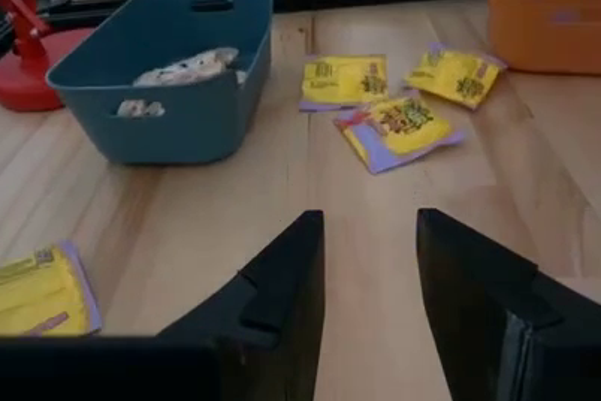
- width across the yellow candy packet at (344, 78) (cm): 7.7
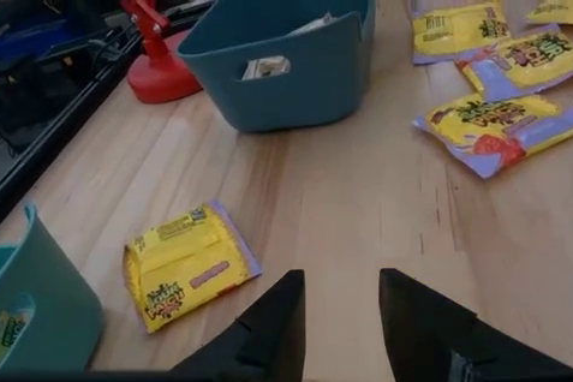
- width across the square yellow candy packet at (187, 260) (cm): 7.4
